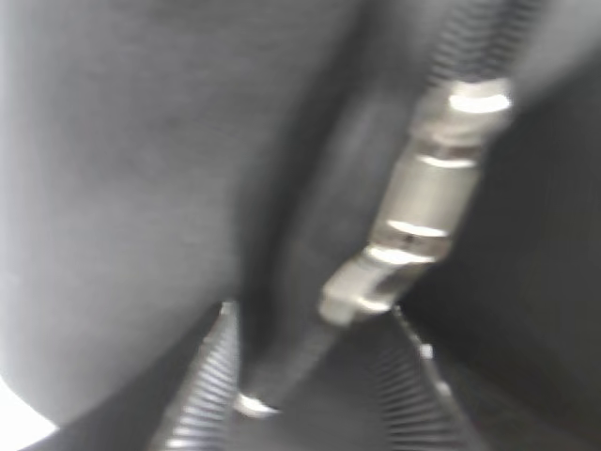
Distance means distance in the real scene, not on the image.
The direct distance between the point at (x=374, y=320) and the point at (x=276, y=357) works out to 3.0 cm.
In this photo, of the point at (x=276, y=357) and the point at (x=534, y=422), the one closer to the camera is the point at (x=534, y=422).
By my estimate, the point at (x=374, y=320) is 11.3 cm from the camera.
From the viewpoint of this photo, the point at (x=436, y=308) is 11.3 cm away.
